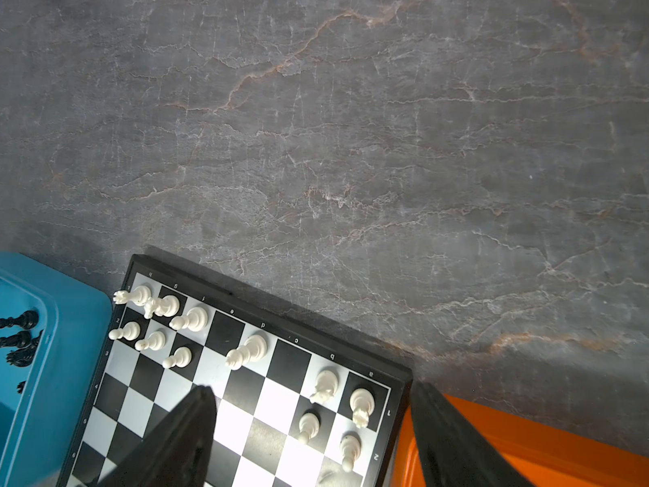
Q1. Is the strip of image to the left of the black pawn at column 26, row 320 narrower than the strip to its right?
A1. yes

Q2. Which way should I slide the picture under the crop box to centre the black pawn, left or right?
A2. right

